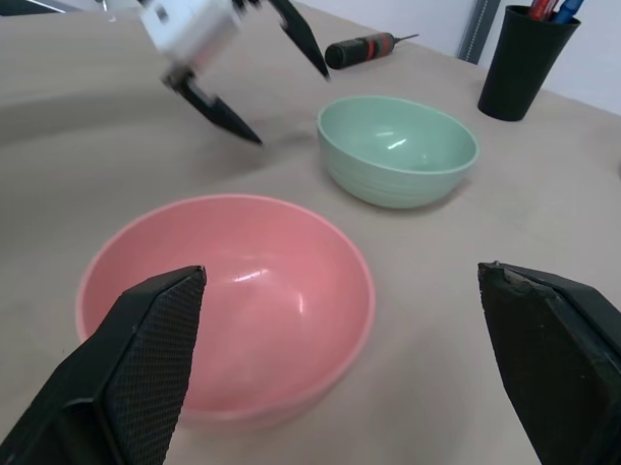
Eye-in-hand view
Query: What's the range from the camera to the spot at pixel [601, 171]?
A. 0.80m
B. 0.44m
C. 1.43m
Result: B
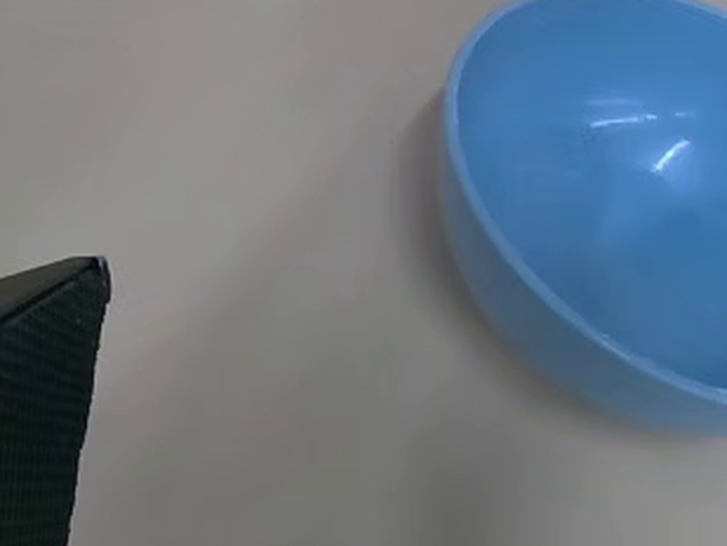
Query: What's the range from the camera to the spot at pixel [196, 248]?
A. 0.36m
B. 0.24m
Result: B
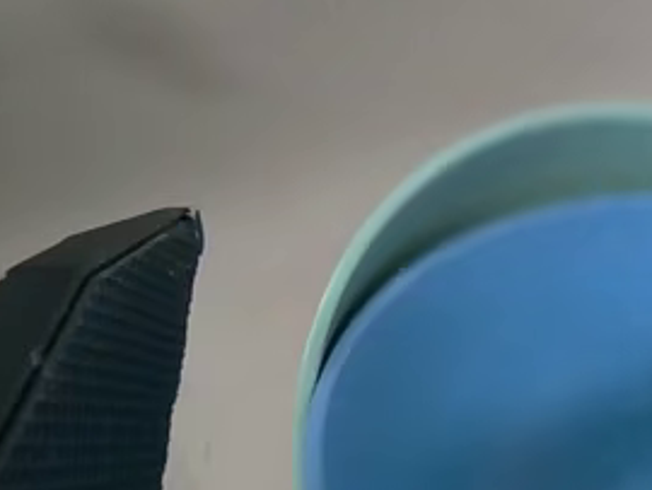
Query: What's the range from the camera to the spot at pixel [486, 237]?
A. 0.87m
B. 0.41m
C. 1.84m
D. 0.19m
Result: D
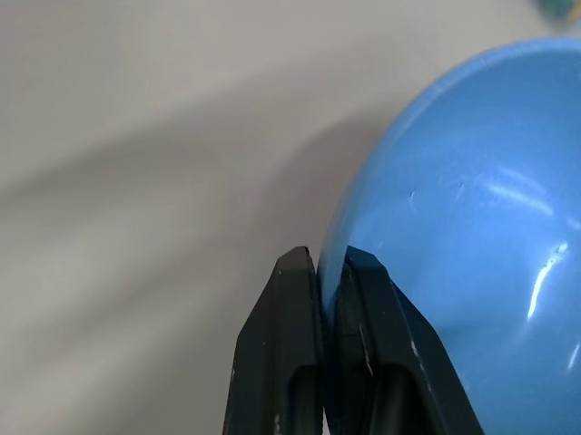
Query: What's the range from the camera to the spot at pixel [547, 274]?
A. 0.14m
B. 0.22m
C. 0.09m
D. 0.05m
Result: A
